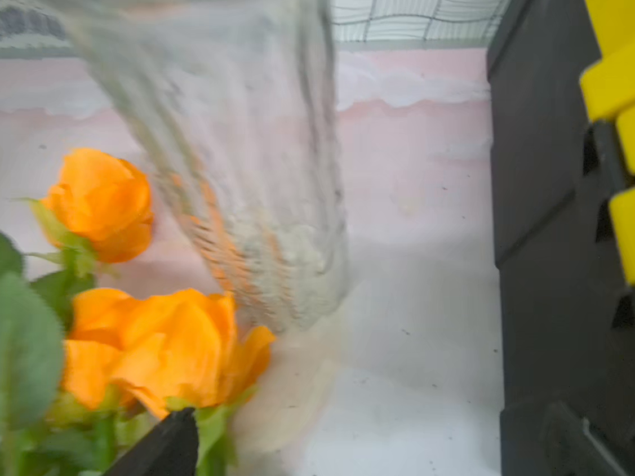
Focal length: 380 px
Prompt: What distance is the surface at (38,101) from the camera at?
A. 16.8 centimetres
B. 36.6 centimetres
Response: B

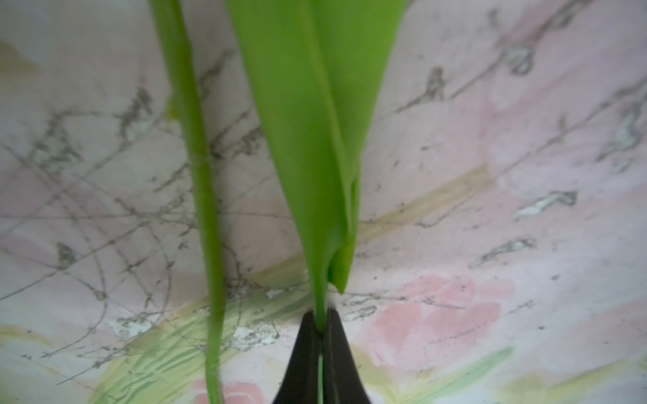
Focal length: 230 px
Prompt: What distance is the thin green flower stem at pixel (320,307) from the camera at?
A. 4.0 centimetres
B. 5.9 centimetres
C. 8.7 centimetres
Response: C

